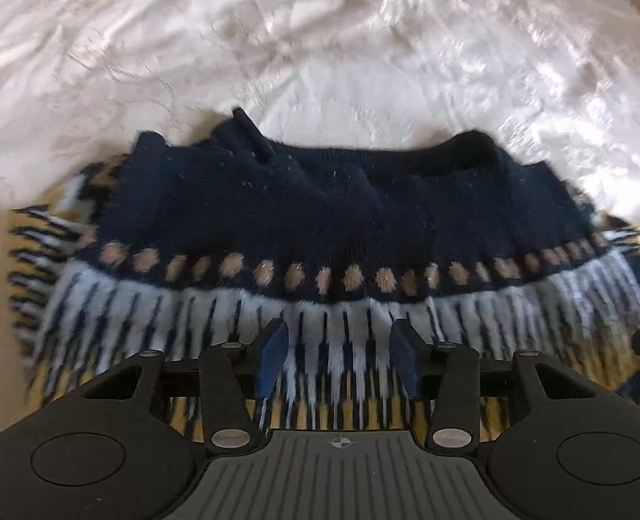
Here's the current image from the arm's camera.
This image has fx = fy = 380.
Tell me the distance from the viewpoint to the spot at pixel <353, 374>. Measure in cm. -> 16.2
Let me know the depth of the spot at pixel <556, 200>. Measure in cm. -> 22.1
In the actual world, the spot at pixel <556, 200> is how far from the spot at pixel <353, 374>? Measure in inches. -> 7.3
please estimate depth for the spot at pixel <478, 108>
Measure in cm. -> 26.7
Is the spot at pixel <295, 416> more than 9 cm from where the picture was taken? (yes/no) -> yes
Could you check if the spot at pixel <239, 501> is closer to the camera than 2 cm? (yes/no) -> no
